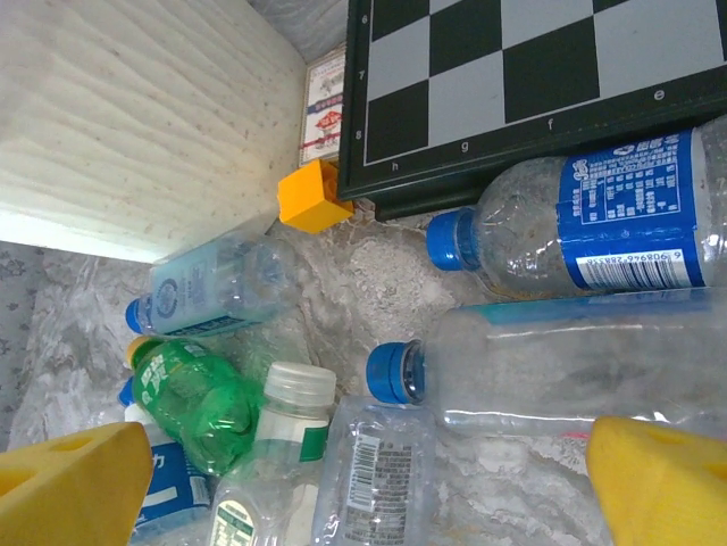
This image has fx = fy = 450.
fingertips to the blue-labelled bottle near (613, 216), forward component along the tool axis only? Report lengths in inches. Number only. 3.0
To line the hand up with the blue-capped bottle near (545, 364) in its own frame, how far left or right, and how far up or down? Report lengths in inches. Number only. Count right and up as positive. 2.5, -1.0
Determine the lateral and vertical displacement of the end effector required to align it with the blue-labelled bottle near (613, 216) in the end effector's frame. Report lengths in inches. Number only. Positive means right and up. 3.4, 1.0
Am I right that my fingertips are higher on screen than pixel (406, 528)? yes
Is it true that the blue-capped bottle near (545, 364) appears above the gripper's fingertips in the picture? yes
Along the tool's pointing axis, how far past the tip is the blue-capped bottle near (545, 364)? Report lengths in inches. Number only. 2.4
